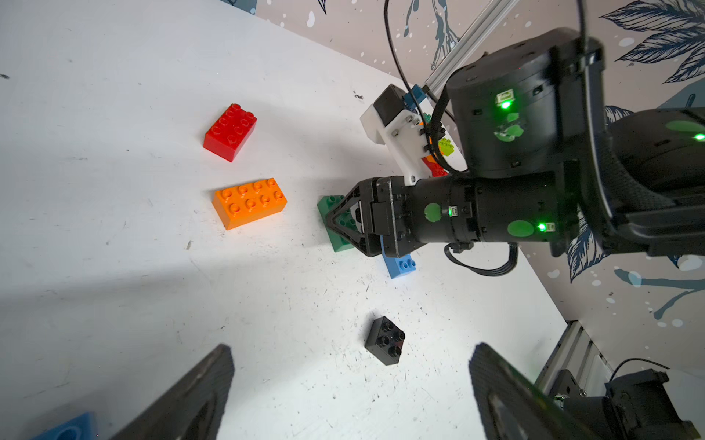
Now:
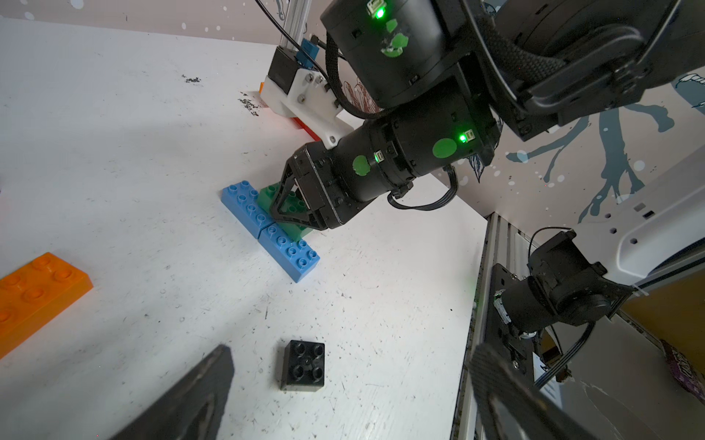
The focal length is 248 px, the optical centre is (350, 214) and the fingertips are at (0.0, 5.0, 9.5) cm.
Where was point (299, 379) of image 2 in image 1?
[385, 346]
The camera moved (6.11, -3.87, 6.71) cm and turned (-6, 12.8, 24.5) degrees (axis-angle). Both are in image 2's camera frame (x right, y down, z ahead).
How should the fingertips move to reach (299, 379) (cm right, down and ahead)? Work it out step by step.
In image 1: (385, 346)
Lens distortion: small
Corrected for the turn = (385, 346) rotated by (6, -12.8, -24.5) degrees = (373, 299)
Disparity in y = 299 - 379 = -80 px
Pixels from centre = 299 - 214 = 85 px
Depth = (focal length * move down - pixels from centre * move ahead) / disparity = (248 * (-3.87) - 85 * 6.71) / (-80) = (-959.76 - 570.35) / (-80) = -1530.11 / (-80) = 19.1 cm
Right of the camera ~ -4.0 cm
Down from the camera ~ 11.9 cm
Offset = (right, down, depth) - fingertips = (-4.0, 11.9, 19.1) - (0.0, 5.0, 9.5) = (-4.0, 6.9, 9.6) cm
Between the fingers? no
